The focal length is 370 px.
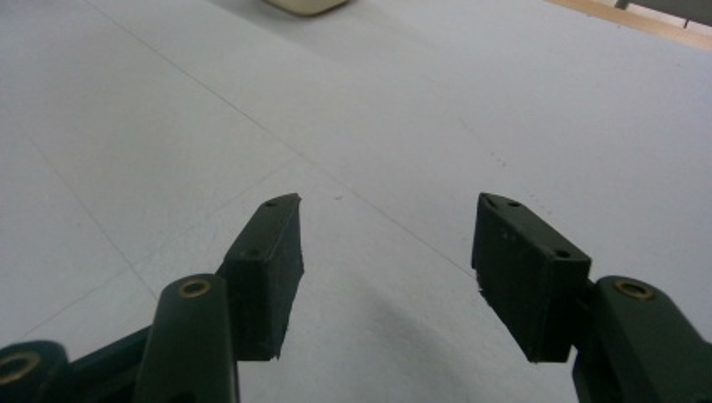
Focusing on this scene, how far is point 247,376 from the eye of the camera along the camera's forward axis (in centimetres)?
12.2

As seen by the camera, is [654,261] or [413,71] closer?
[654,261]

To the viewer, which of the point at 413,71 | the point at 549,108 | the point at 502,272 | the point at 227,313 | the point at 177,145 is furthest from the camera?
the point at 413,71

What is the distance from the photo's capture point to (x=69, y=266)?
146mm

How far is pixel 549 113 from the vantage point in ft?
0.735

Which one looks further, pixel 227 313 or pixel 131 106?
pixel 131 106

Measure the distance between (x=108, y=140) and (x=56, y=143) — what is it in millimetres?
26

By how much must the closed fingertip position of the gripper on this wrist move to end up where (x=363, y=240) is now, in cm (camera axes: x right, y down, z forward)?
(-0.5, 0.9, 4.7)

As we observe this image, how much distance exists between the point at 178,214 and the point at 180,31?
179 millimetres

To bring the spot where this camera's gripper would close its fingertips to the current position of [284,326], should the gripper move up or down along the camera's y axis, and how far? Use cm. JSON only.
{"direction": "down", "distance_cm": 2.0}

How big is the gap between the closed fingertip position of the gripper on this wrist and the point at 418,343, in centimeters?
5.0

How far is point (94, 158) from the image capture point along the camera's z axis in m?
0.185

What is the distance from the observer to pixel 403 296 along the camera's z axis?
0.144m

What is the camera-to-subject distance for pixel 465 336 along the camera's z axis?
134mm

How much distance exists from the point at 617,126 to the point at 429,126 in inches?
4.58

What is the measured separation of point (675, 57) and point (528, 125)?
16.5 centimetres

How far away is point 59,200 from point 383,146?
15.8 centimetres

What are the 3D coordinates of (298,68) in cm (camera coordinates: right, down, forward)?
(-3.8, -9.1, 24.5)

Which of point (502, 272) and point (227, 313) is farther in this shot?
point (502, 272)

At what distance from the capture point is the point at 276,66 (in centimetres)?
24.5

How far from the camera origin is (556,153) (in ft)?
0.660

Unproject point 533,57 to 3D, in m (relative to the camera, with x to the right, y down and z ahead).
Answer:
(0.132, -0.106, 0.267)

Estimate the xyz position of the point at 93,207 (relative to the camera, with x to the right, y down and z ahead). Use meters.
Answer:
(-0.119, 0.002, 0.165)

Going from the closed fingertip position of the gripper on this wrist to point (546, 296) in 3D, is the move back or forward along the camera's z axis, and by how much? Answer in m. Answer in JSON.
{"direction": "back", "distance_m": 0.041}

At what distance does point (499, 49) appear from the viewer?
0.272 m

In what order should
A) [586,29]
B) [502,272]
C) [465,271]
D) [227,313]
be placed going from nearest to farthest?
[227,313], [502,272], [465,271], [586,29]

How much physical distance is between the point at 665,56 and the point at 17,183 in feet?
1.389
